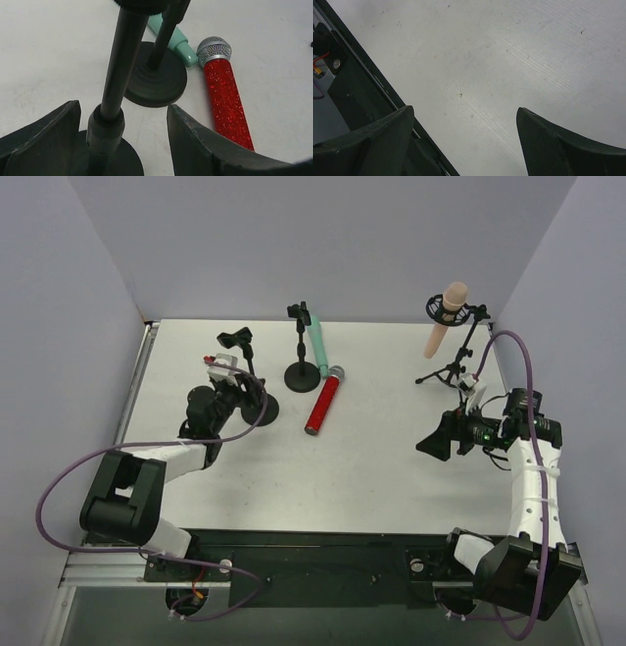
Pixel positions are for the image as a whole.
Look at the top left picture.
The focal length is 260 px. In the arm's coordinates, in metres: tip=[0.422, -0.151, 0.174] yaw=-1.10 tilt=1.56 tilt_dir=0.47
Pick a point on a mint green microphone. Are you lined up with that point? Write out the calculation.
Mint green microphone: pixel (182, 48)
Where the gripper would land if lowered vertically: (121, 108)
Error right in the picture ≈ 0.103 m
Error up in the picture ≈ 0.199 m
Picture right, in the arm's axes = (cos(yaw), sin(yaw)) = (cos(-1.10), sin(-1.10)) = (0.454, -0.891)
Picture up, in the arm's axes = (-sin(yaw), cos(yaw)) = (0.891, 0.454)
Move = error right * picture right + error up * picture up = 0.103 * (0.454, -0.891) + 0.199 * (0.891, 0.454) = (0.224, -0.001) m
Goal = tip + move = (0.422, -0.151) + (0.224, -0.001) = (0.646, -0.152) m
Length of the move = sqrt(0.224^2 + (-0.001)^2) = 0.224 m
Lined up (within 0.02 m)? 0.224 >= 0.02, so no
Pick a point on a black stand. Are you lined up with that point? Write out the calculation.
Black stand: pixel (111, 82)
Where the gripper would land if lowered vertically: (121, 108)
Error right in the picture ≈ -0.010 m
Error up in the picture ≈ -0.004 m
Picture right, in the arm's axes = (cos(yaw), sin(yaw)) = (cos(-1.10), sin(-1.10)) = (0.454, -0.891)
Picture up, in the arm's axes = (-sin(yaw), cos(yaw)) = (0.891, 0.454)
Move = error right * picture right + error up * picture up = -0.010 * (0.454, -0.891) + (-0.004) * (0.891, 0.454) = (-0.008, 0.007) m
Goal = tip + move = (0.422, -0.151) + (-0.008, 0.007) = (0.414, -0.144) m
Length of the move = sqrt((-0.008)^2 + 0.007^2) = 0.011 m
Lined up (within 0.02 m)? 0.011 < 0.02, so yes
